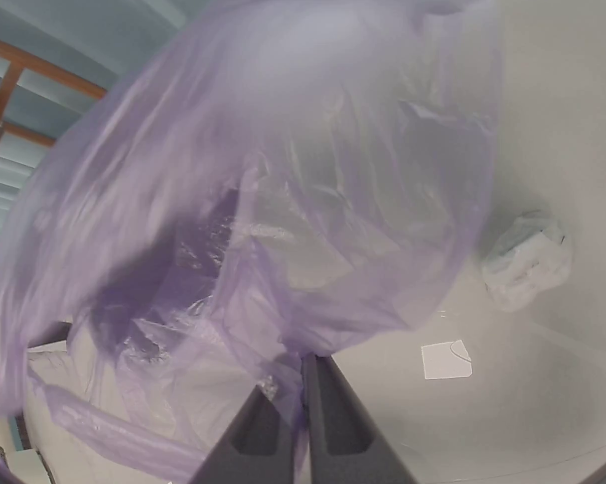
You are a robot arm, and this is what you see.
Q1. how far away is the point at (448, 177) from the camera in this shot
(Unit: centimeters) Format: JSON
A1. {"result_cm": 22.4}

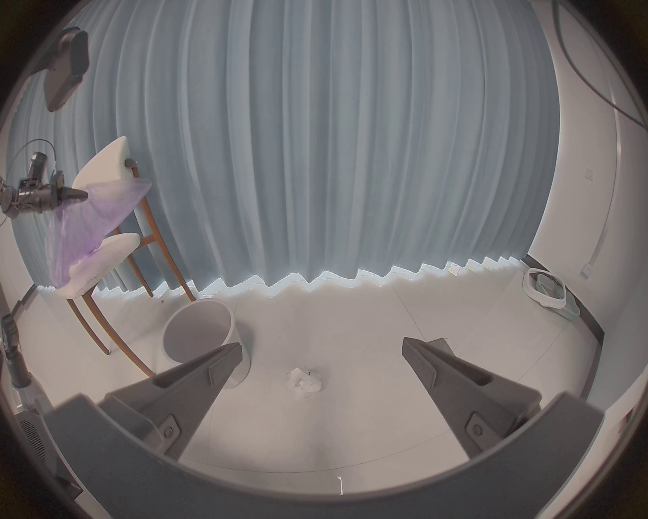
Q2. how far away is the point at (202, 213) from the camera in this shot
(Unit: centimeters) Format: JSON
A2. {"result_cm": 58.0}

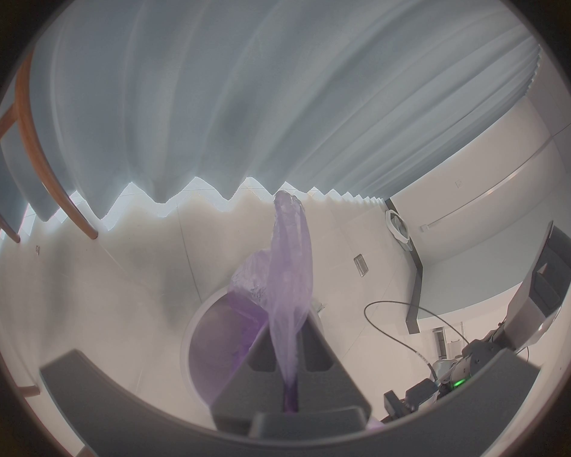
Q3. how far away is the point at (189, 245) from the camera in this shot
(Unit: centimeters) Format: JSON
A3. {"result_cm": 38.9}

